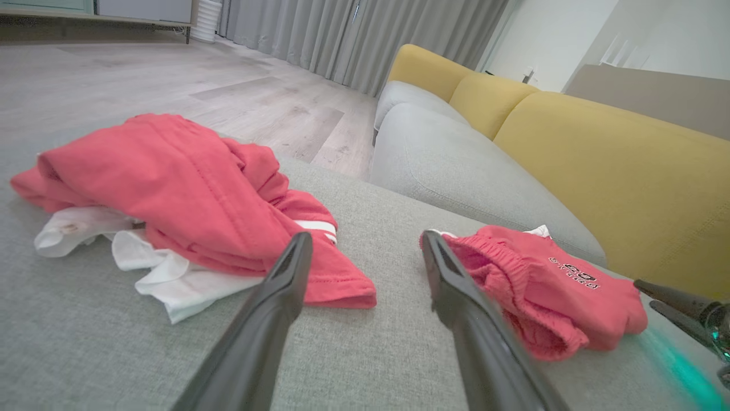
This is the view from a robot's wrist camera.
- Depth check: is the surface at (x=425, y=373) in front of the surface at (x=624, y=137) from the camera's point of view? Yes or no?
- Yes
- So how far away from us is the surface at (x=558, y=148) in this picture?
- 102 cm
- Let me know the depth of the surface at (x=265, y=321).
- 7 cm
- How far is the surface at (x=644, y=18) from where the picture was taken?
- 136 cm
- Measure how far the surface at (x=644, y=18) and the surface at (x=523, y=59) are from each other.
- 83 cm
- Measure how far the surface at (x=558, y=148) and the surface at (x=265, y=321) are from each other.
- 125 cm
- the camera and the surface at (x=523, y=59) more than 140 cm apart? Yes or no?
- Yes
- Find the distance between the surface at (x=470, y=89) and the camera.
- 212 cm
